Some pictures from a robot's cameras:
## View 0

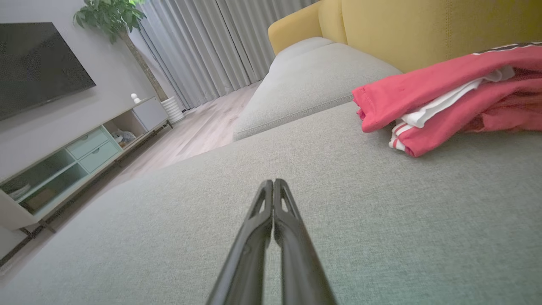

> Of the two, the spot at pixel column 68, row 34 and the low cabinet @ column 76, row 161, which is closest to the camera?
The low cabinet @ column 76, row 161
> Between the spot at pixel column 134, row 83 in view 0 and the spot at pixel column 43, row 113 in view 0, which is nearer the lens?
The spot at pixel column 43, row 113 in view 0
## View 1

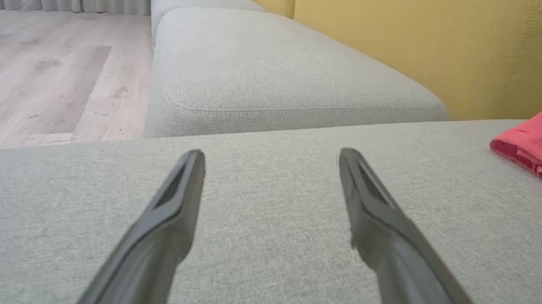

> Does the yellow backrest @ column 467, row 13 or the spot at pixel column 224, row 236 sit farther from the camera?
The yellow backrest @ column 467, row 13
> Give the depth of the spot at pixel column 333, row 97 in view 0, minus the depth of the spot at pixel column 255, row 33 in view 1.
-1.0 feet
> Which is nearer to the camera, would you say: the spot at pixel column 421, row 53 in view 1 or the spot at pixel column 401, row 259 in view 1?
The spot at pixel column 401, row 259 in view 1
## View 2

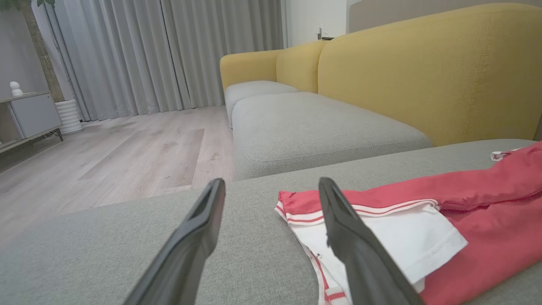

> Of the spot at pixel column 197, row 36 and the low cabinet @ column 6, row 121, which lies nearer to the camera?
The low cabinet @ column 6, row 121
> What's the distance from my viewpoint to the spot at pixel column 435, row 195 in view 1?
Roughly 0.9 feet
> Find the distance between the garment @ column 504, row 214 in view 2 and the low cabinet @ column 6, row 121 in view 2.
Roughly 9.4 feet
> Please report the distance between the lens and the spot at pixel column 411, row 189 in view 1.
Roughly 0.9 feet
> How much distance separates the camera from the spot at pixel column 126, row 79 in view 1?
Roughly 5.1 feet
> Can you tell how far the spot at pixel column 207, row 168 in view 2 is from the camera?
Roughly 4.6 feet
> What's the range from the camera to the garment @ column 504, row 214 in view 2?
Roughly 0.8 feet
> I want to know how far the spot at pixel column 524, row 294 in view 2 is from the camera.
Roughly 0.6 feet
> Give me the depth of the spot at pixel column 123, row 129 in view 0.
Roughly 8.5 feet
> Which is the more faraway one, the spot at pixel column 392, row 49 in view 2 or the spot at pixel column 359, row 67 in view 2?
The spot at pixel column 359, row 67 in view 2
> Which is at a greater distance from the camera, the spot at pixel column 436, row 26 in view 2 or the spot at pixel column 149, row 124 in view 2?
The spot at pixel column 149, row 124 in view 2
